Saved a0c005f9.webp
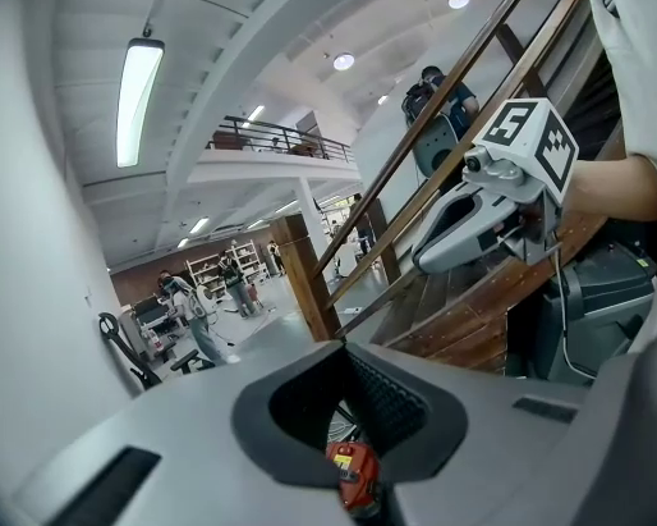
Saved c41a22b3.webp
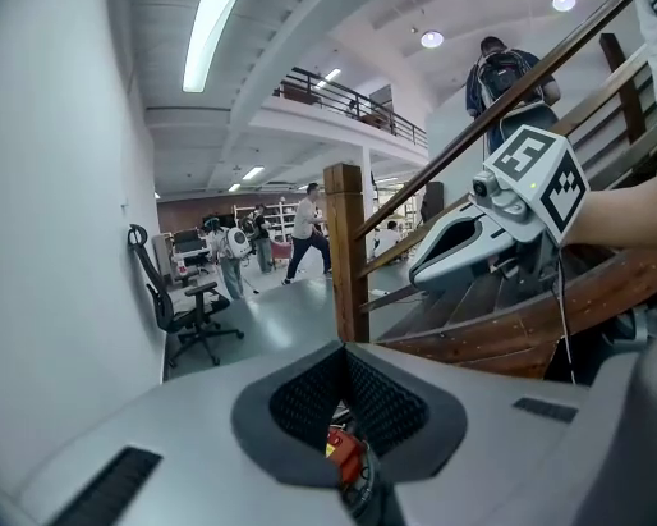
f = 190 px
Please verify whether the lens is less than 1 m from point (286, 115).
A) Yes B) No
B) No
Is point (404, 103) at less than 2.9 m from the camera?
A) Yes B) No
B) No
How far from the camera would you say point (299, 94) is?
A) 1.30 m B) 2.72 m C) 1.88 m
B) 2.72 m
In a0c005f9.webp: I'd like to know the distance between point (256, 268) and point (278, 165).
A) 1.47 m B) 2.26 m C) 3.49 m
C) 3.49 m
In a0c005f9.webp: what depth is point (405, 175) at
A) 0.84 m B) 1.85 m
B) 1.85 m
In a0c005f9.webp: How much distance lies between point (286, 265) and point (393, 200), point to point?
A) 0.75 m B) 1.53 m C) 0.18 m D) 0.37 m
B) 1.53 m
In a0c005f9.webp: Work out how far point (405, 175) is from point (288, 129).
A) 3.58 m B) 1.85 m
A) 3.58 m
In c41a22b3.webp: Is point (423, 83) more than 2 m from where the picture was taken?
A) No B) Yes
B) Yes
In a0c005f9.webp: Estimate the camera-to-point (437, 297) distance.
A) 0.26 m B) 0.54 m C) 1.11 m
C) 1.11 m
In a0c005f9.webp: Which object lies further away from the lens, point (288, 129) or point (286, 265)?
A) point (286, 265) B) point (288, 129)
B) point (288, 129)
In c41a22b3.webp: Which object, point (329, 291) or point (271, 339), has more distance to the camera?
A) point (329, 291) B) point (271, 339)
A) point (329, 291)
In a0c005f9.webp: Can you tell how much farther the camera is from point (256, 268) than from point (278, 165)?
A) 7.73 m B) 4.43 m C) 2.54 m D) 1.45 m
C) 2.54 m
